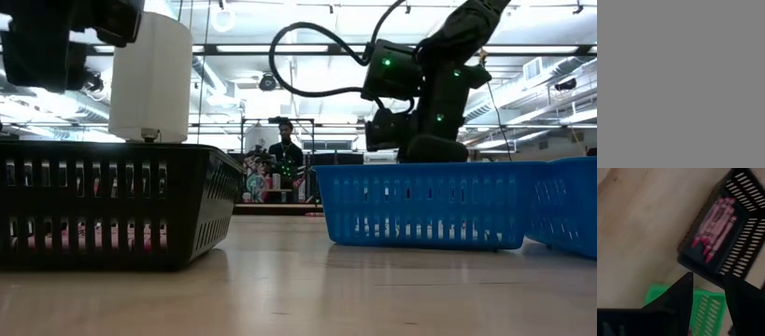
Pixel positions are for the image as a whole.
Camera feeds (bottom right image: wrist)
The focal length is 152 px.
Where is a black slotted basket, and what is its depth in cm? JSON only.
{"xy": [751, 233], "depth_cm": 25.4}
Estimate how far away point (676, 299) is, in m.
0.065
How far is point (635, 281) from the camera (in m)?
0.211
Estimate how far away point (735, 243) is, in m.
0.266
